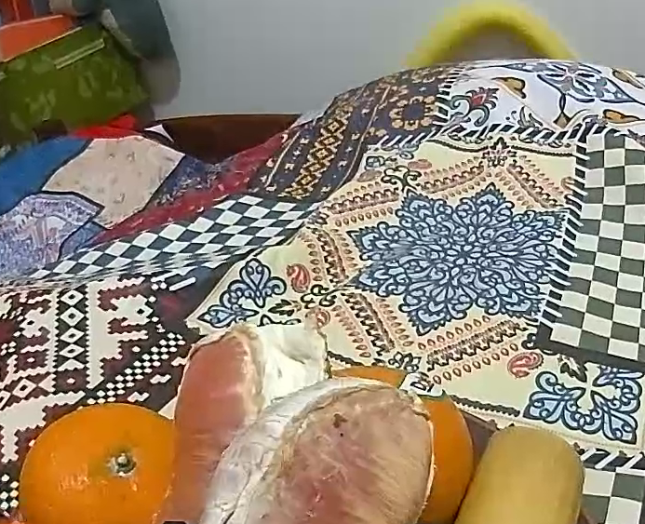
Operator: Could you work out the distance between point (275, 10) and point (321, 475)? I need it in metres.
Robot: 1.443 meters
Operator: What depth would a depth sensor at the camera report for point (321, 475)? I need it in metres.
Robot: 0.108 meters
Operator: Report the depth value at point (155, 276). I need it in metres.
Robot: 0.309 meters
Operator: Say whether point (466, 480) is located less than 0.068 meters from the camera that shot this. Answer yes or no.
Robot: no
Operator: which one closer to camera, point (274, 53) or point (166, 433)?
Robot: point (166, 433)
